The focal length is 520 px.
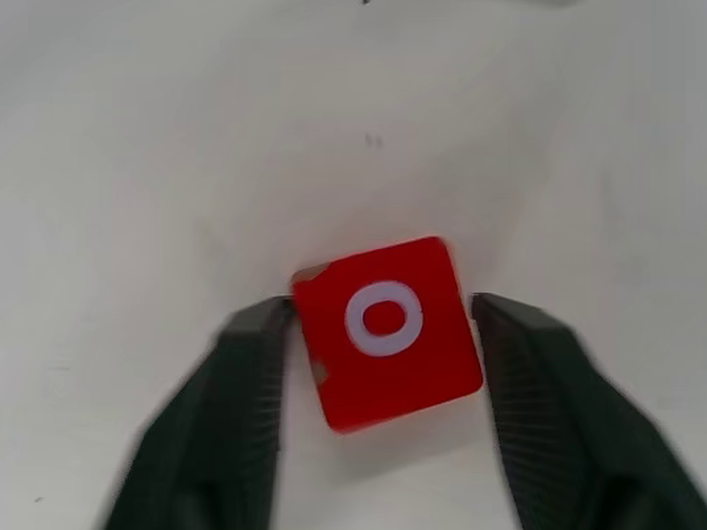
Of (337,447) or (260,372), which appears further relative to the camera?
(337,447)

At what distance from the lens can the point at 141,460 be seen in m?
0.06

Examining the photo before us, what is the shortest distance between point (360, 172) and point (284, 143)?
1.7cm

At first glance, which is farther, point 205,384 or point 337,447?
point 337,447

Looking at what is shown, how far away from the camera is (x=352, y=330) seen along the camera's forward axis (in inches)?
3.81

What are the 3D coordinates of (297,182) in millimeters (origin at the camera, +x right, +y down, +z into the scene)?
(-12, -17, 110)

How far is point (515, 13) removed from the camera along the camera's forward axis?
4.51 inches

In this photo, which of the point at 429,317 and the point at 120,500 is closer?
the point at 120,500

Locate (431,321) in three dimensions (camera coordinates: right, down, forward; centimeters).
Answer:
(1.4, 1.0, 9.6)

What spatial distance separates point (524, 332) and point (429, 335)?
2.2cm

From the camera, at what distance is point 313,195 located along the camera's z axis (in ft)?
0.36

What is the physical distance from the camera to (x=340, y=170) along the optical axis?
0.364ft

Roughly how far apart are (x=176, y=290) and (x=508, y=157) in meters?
0.08

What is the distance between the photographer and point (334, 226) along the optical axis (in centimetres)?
11.2

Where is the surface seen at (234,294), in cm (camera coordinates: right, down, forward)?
(-2.5, 0.6, 10.9)

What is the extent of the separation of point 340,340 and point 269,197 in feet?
0.11

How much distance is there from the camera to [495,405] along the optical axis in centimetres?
9.2

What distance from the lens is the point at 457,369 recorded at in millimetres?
97

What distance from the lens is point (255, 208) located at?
0.11 m

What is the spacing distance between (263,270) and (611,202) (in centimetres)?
7.8

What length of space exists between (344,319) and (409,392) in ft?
0.06
